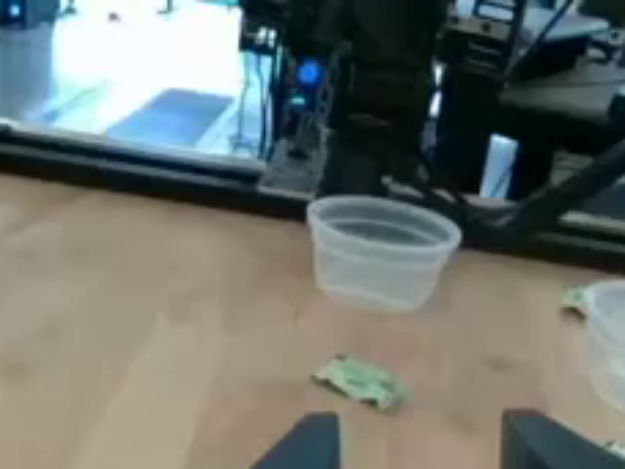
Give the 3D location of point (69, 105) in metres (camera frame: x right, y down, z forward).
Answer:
(-0.999, -0.528, 3.718)

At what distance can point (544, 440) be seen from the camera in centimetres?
9.3

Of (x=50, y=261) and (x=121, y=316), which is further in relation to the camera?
(x=50, y=261)

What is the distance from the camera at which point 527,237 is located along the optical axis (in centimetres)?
76.5

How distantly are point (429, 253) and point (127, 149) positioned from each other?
1.206ft

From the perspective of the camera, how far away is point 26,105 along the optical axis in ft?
12.102

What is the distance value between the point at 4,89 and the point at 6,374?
3.697 meters

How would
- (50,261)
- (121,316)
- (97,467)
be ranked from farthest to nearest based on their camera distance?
(50,261) → (121,316) → (97,467)

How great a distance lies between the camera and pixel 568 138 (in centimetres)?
119.1

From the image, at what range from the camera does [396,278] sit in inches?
22.85

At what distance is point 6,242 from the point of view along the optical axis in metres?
0.623

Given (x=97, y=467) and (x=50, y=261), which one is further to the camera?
(x=50, y=261)

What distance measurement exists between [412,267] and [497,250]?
0.686 ft

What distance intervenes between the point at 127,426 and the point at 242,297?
17.7 centimetres

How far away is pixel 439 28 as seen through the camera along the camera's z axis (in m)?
0.575

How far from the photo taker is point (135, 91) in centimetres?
409.9

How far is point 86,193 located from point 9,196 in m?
0.063

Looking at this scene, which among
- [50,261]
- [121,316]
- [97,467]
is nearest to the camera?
[97,467]

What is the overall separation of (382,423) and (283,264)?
8.54 inches

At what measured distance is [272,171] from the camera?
812mm

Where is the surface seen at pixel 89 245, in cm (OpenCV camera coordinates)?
(-15.9, 0.8, 63.9)

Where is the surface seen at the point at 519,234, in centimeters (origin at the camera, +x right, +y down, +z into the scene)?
(17.9, 0.1, 76.4)
